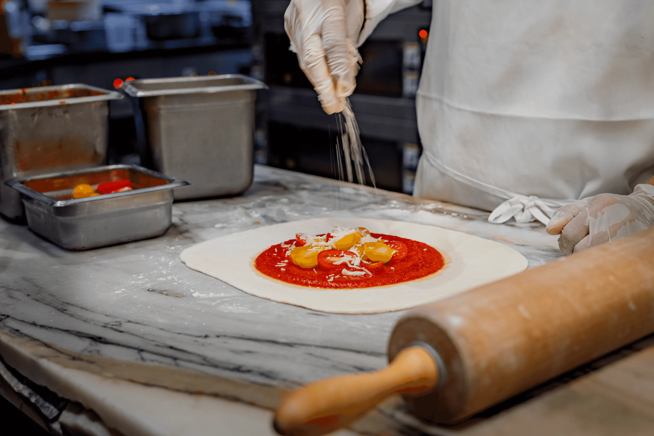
What's the z-distance of the pizza dough at (378,299) from the camera? 785 millimetres
Can u tell how long the tomato sauce on dough at (321,276) is 165 millimetres
Give the true size of the pizza dough at (378,299) along its longest axis. 307 millimetres
